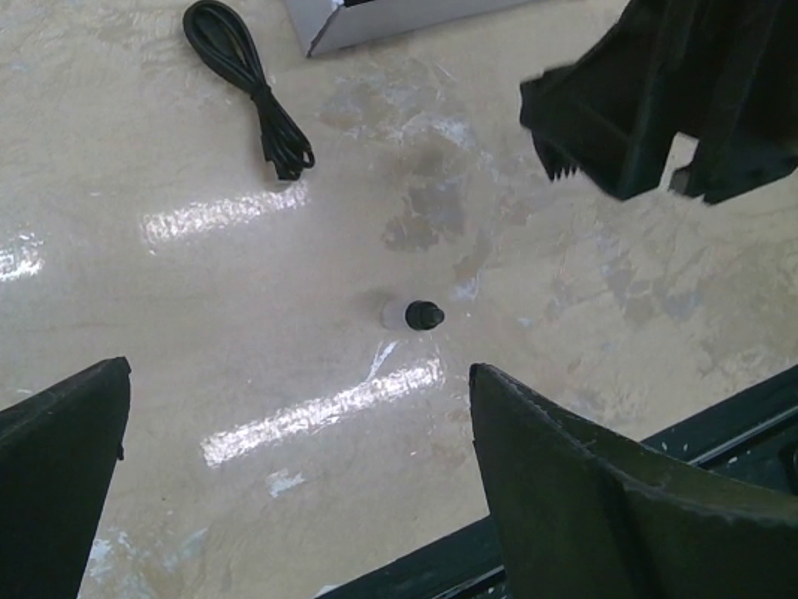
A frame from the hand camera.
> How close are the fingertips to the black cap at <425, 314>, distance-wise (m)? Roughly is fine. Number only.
0.18
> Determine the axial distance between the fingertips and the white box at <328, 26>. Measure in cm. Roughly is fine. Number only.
22
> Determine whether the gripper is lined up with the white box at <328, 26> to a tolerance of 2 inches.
Yes.
